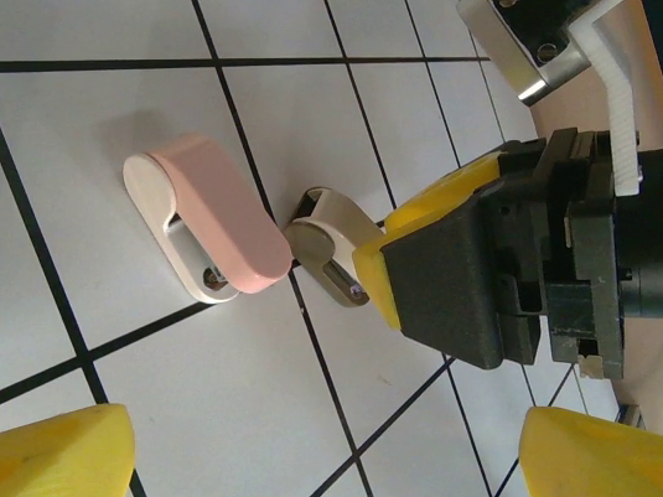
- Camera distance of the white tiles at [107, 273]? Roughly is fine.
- Approx. 17 centimetres.
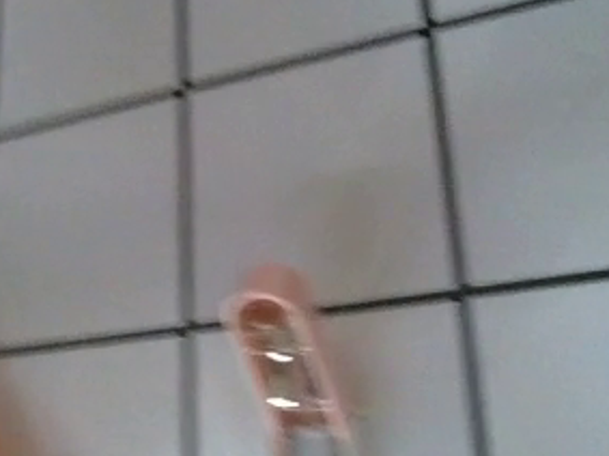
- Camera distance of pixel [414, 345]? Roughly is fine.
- Approx. 29 centimetres.
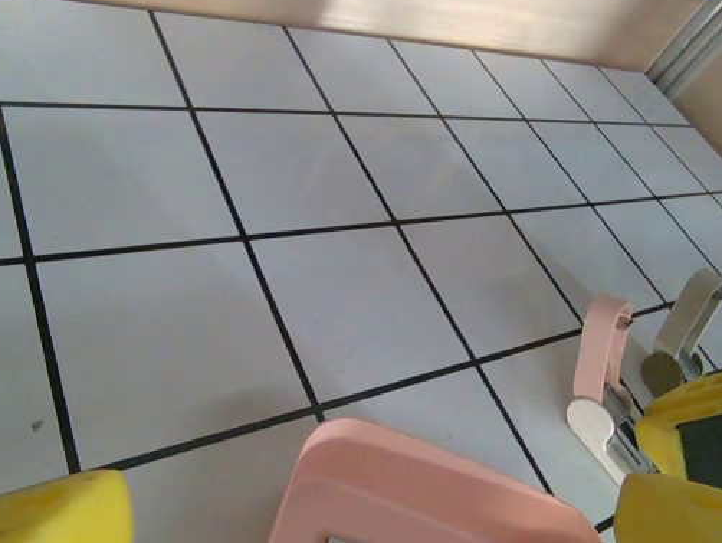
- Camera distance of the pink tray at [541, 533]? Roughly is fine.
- Approx. 23 centimetres.
